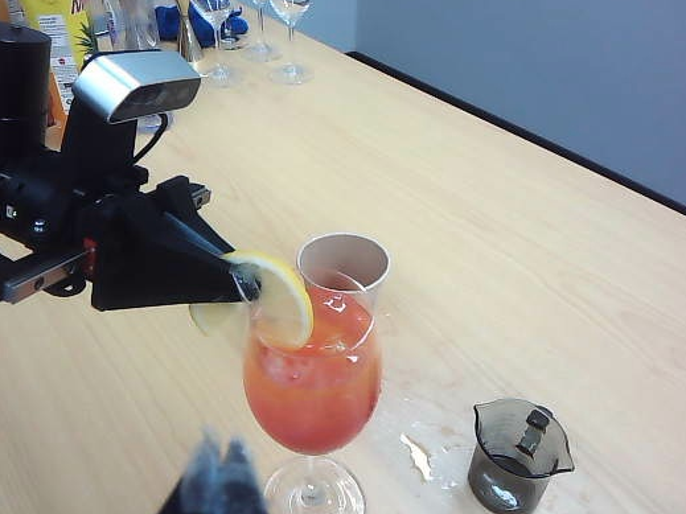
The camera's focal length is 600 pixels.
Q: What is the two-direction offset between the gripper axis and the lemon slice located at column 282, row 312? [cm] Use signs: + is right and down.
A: 0.7, 11.7
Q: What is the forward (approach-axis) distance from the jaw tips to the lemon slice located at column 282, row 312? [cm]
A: 17.2
